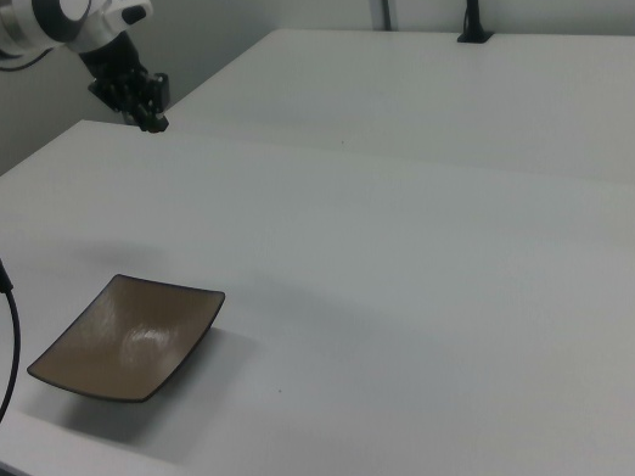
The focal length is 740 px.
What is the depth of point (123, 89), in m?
1.113
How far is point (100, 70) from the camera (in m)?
1.054
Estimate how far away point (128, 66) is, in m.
1.065
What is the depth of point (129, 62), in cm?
106.5
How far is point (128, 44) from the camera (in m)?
1.062
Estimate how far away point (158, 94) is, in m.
1.094
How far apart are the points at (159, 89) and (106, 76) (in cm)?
7.7
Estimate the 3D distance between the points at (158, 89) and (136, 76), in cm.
3.7
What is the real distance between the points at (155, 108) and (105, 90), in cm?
8.4
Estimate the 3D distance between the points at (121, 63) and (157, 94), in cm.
7.0
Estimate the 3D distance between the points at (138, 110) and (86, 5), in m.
0.252
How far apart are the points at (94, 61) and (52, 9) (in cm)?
16.2
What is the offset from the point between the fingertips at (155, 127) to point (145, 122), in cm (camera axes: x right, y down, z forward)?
-1.6, -0.8, 0.3
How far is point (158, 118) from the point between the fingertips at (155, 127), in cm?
3.5
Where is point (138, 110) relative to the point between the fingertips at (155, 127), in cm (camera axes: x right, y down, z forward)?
-2.4, -2.6, -1.4
